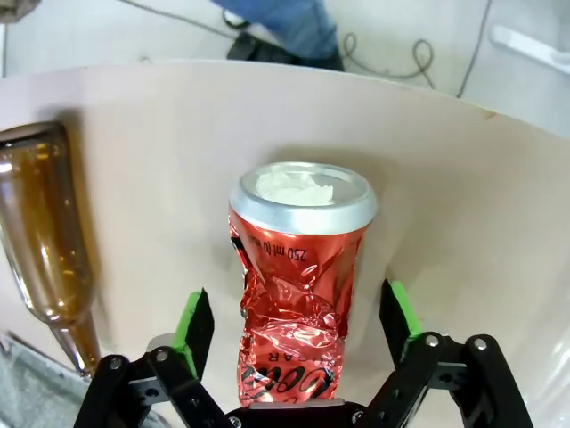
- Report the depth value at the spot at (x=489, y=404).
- Approximately 7.4 centimetres.
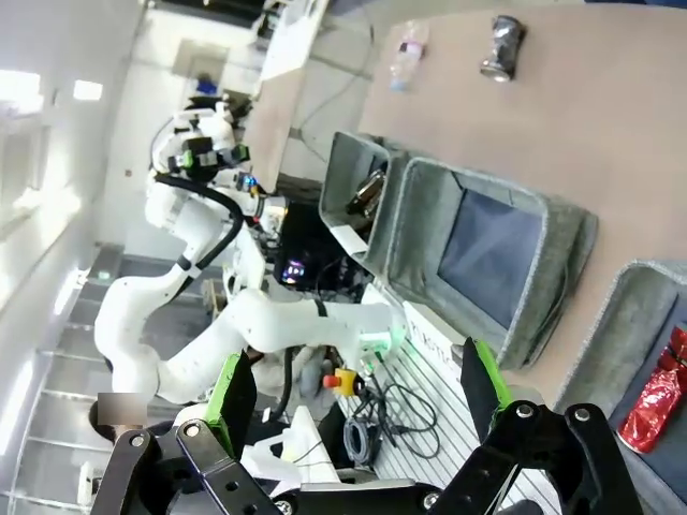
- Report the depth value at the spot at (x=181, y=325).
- Approximately 463.9 centimetres.
